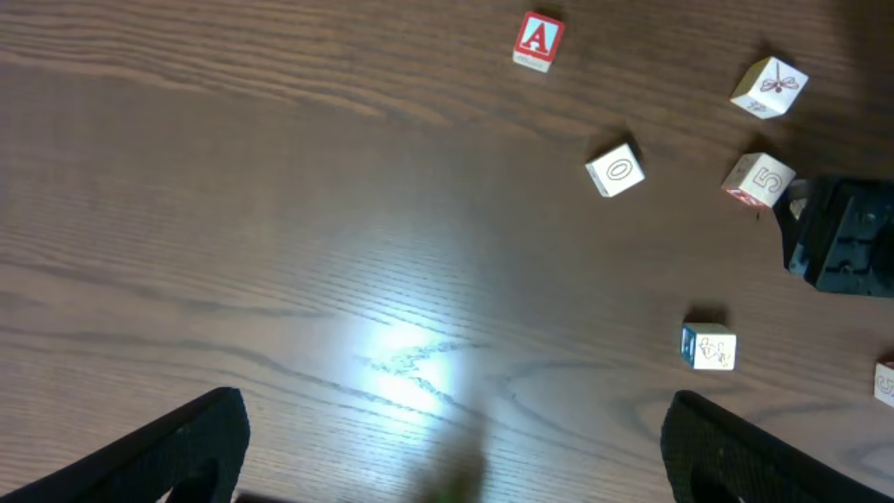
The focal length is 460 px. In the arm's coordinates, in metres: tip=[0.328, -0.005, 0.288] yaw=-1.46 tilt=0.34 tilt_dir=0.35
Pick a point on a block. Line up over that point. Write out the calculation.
Block: pixel (771, 84)
Where the gripper would land: (477, 247)
Error right in the picture ≈ 0.209 m
Error up in the picture ≈ 0.128 m
Picture right, in the arm's axes = (cos(yaw), sin(yaw)) = (cos(-1.46), sin(-1.46)) = (0.111, -0.994)
Picture up, in the arm's axes = (-sin(yaw), cos(yaw)) = (0.994, 0.111)
Move = error right * picture right + error up * picture up = 0.209 * (0.111, -0.994) + 0.128 * (0.994, 0.111) = (0.150, -0.194) m
Target = tip + move = (0.328, -0.005) + (0.150, -0.194) = (0.478, -0.199) m
Distance to move = sqrt(0.150^2 + (-0.194)^2) = 0.245 m
Lined up before moving (within 0.02 m)? 0.245 >= 0.02, so no
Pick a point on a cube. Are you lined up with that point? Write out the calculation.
Cube: pixel (708, 340)
Where the gripper would land: (477, 247)
Error right in the picture ≈ 0.184 m
Error up in the picture ≈ -0.065 m
Picture right, in the arm's axes = (cos(yaw), sin(yaw)) = (cos(-1.46), sin(-1.46)) = (0.111, -0.994)
Picture up, in the arm's axes = (-sin(yaw), cos(yaw)) = (0.994, 0.111)
Move = error right * picture right + error up * picture up = 0.184 * (0.111, -0.994) + (-0.065) * (0.994, 0.111) = (-0.044, -0.190) m
Target = tip + move = (0.328, -0.005) + (-0.044, -0.190) = (0.284, -0.195) m
Distance to move = sqrt((-0.044)^2 + (-0.190)^2) = 0.195 m
Lined up (within 0.02 m)? 0.195 >= 0.02, so no
